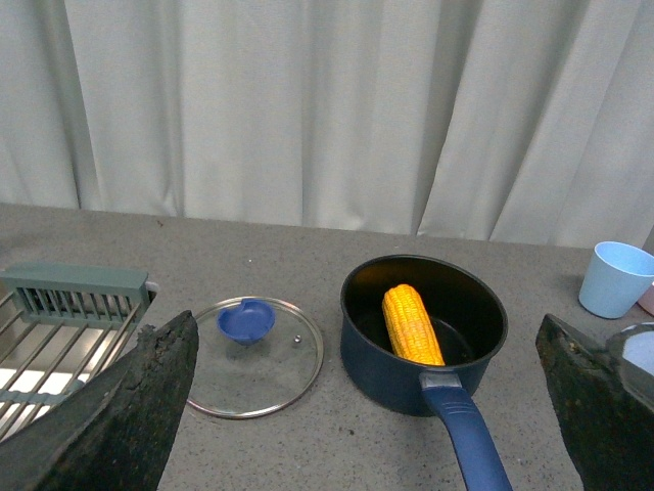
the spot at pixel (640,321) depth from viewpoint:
54.9cm
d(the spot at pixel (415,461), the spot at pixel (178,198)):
55.8cm
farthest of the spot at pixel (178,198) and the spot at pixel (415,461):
The spot at pixel (178,198)
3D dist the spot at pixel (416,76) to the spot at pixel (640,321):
45.2cm
